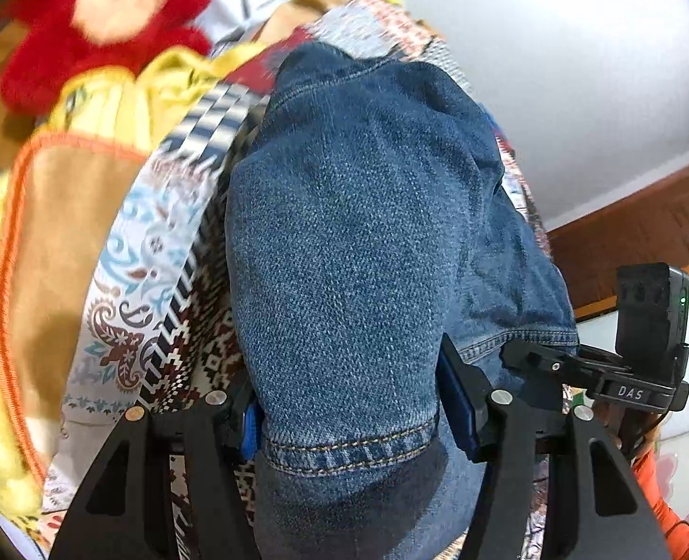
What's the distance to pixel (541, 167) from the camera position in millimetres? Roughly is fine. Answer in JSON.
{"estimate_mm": 1598}

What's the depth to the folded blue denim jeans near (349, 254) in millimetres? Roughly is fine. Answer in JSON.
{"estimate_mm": 70}

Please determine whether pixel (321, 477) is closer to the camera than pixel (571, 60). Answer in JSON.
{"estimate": true}

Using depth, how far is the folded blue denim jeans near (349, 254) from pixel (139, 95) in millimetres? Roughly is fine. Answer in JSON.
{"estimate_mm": 202}

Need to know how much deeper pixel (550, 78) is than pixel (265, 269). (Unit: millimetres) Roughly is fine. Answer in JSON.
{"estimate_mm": 912}

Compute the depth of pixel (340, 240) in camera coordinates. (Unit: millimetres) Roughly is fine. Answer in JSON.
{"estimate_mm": 71}

